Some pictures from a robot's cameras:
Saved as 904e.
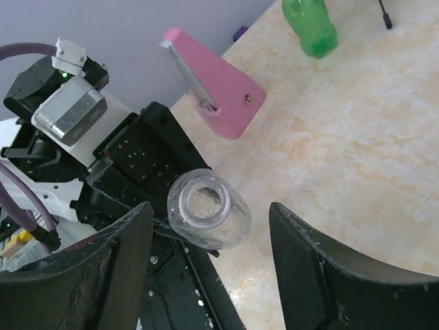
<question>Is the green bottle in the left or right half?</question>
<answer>Right</answer>
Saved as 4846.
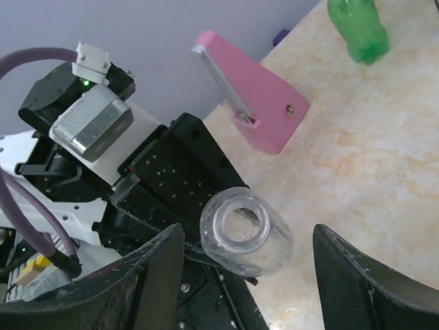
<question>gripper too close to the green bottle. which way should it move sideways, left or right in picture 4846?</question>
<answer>Left</answer>
